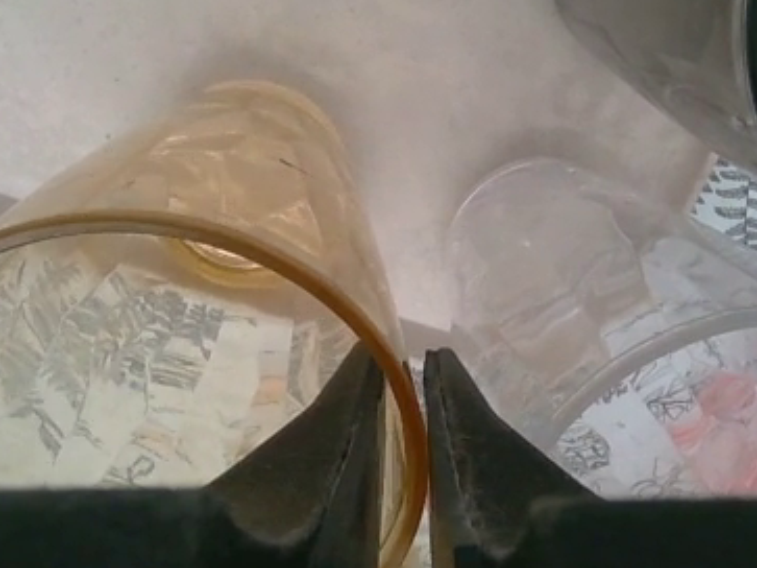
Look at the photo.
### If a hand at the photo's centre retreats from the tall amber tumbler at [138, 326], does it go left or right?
Right

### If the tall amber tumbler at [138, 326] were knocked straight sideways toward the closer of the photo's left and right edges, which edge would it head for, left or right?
Left

